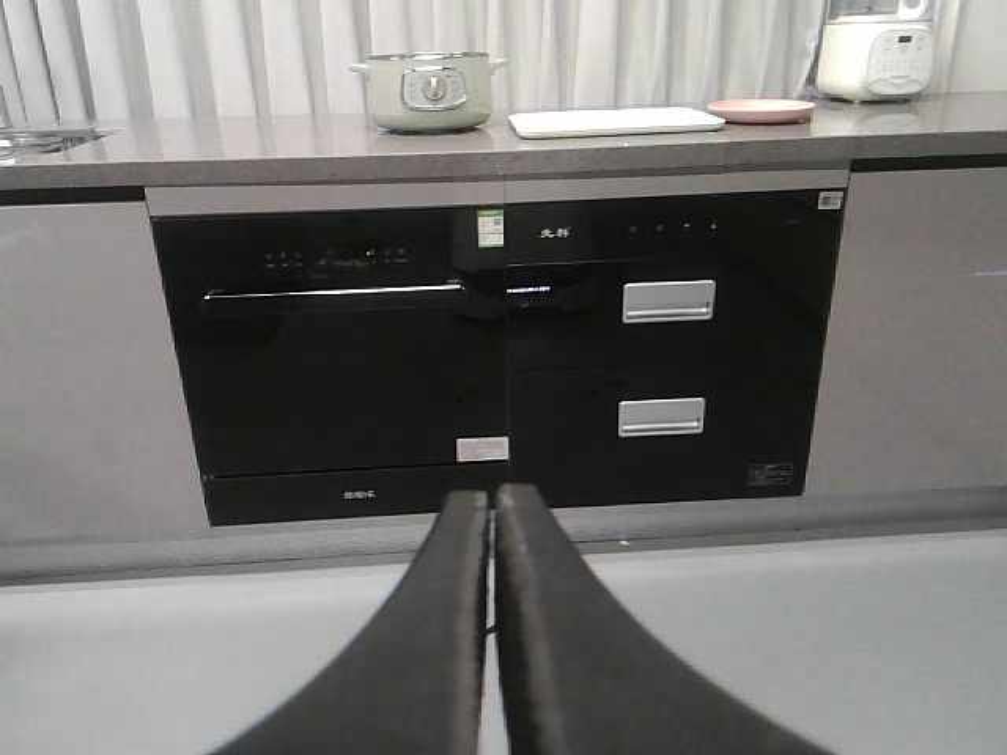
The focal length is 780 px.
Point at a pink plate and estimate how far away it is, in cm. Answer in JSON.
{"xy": [735, 110], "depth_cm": 147.0}
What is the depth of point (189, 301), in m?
1.349
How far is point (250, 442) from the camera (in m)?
1.462
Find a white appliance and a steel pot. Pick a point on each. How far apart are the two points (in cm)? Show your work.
White appliance: pixel (875, 55), depth ~ 165.9 cm
Steel pot: pixel (428, 93), depth ~ 141.5 cm
Offset in the image plane ~ 94.2 cm
Depth offset = 165.9 - 141.5 = 24.4 cm
Straight-line distance = sqrt(offset in the image plane**2 + depth offset**2) = sqrt(94.2**2 + 24.4**2) = 97.3 cm
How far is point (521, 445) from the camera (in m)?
1.509
